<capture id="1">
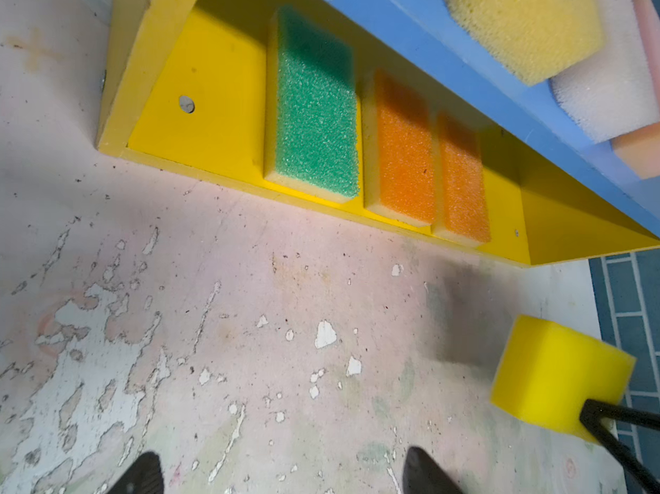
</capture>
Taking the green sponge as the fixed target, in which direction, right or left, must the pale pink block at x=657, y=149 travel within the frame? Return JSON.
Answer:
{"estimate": "left"}
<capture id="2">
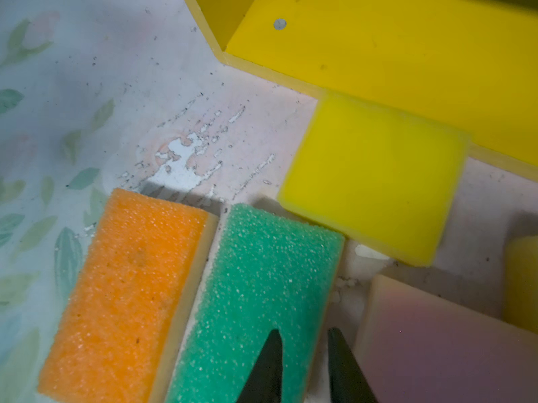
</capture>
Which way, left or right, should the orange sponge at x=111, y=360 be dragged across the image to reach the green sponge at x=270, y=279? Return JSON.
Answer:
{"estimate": "right"}
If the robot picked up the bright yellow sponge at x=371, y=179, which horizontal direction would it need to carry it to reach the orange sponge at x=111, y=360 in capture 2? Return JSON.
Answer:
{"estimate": "left"}
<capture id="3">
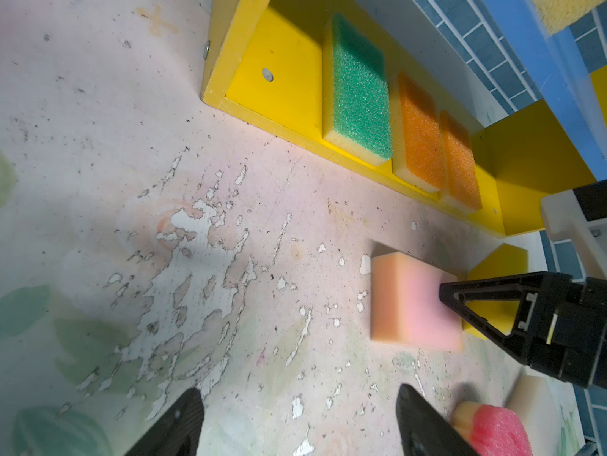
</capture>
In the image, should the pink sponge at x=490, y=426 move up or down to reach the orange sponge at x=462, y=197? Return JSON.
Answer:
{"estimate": "up"}
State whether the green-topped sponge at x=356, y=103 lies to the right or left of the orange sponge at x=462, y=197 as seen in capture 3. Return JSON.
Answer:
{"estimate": "left"}
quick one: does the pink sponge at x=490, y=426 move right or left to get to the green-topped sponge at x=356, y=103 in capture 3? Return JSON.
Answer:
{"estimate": "left"}
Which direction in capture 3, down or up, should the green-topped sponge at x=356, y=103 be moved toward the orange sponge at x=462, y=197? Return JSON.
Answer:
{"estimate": "down"}
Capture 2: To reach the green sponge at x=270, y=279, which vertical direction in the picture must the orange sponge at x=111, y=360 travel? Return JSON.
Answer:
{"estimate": "up"}
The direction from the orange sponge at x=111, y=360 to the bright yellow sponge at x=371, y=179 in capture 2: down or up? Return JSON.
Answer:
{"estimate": "up"}
